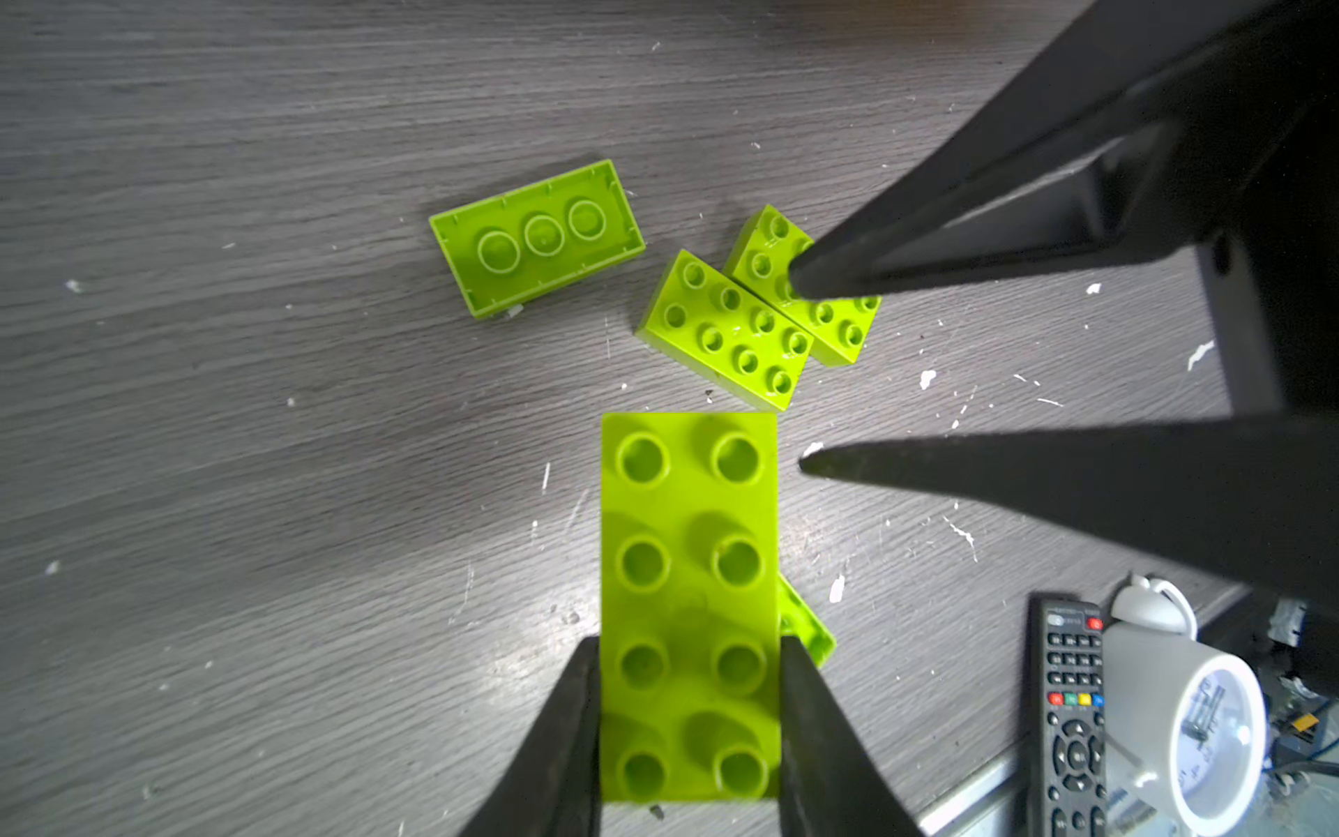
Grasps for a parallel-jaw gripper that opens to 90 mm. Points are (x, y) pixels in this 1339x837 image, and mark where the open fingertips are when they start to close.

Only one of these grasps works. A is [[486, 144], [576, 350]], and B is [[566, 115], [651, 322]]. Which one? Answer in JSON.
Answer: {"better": "A", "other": "blocked"}

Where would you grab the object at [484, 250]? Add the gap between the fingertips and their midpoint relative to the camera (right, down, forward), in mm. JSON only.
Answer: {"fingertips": [[510, 166], [576, 321]], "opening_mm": 55, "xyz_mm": [-51, -52, 168]}

